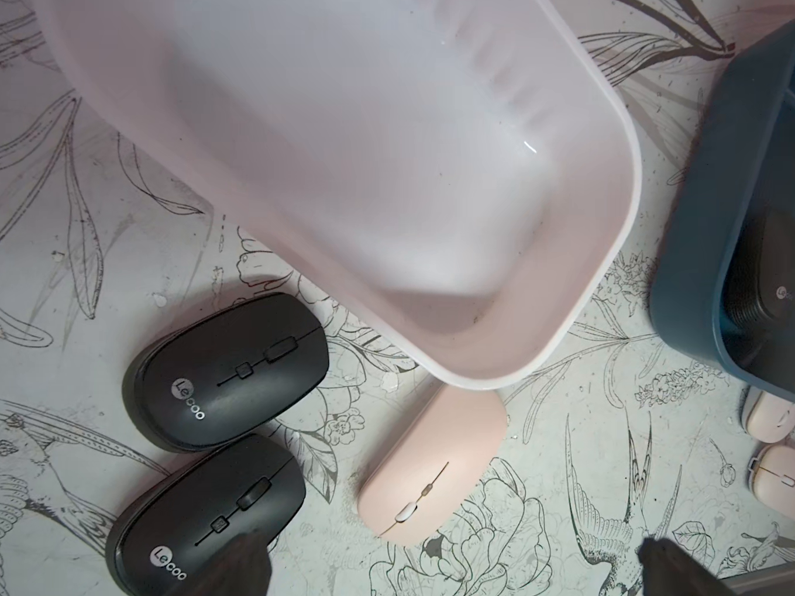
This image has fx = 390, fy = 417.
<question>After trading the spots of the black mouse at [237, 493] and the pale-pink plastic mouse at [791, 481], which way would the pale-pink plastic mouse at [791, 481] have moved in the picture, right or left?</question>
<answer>Left</answer>
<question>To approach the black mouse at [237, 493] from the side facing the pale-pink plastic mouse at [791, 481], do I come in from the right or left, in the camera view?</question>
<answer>Right</answer>
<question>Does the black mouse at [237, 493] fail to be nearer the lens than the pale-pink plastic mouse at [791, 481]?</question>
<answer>No</answer>
